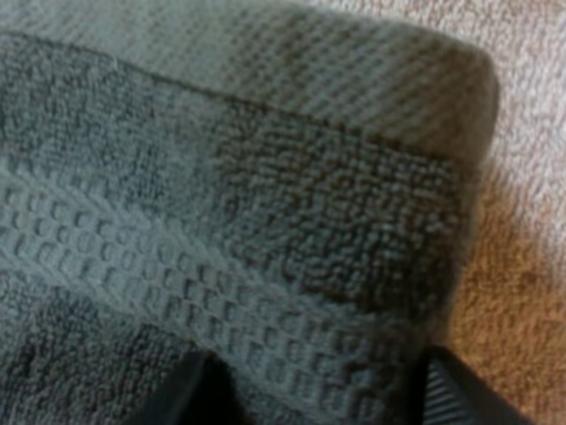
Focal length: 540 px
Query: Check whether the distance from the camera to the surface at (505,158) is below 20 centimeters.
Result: Yes
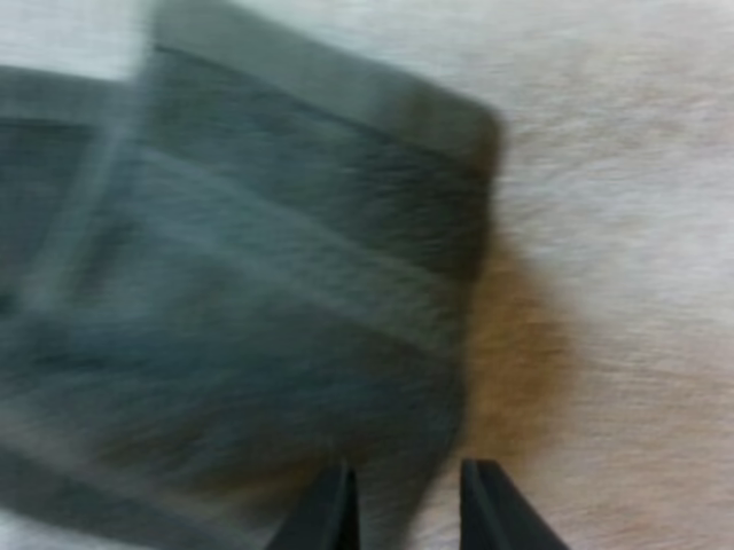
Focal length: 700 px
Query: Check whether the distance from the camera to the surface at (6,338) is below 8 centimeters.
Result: No
